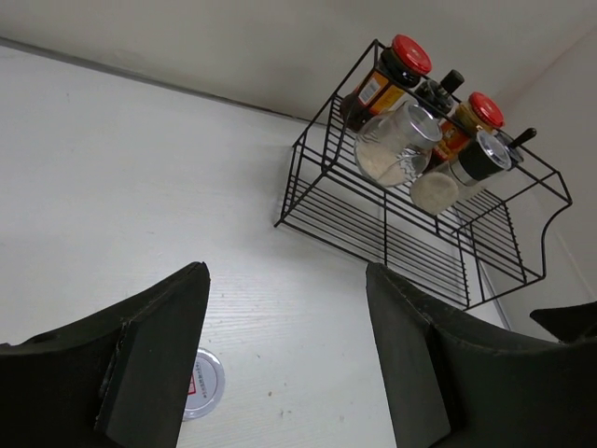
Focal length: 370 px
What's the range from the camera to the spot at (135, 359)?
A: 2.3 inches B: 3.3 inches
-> B
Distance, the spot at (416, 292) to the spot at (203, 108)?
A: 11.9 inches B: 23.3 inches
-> B
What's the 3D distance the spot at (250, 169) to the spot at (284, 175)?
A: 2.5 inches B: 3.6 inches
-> A
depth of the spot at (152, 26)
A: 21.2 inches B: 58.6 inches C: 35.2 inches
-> A
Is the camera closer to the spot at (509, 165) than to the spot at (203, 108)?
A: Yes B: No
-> A
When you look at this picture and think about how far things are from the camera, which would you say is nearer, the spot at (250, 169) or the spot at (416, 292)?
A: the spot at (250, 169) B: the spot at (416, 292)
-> B
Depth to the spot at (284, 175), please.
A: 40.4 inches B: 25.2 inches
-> B
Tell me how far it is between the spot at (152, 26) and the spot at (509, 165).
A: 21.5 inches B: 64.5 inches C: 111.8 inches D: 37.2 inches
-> A
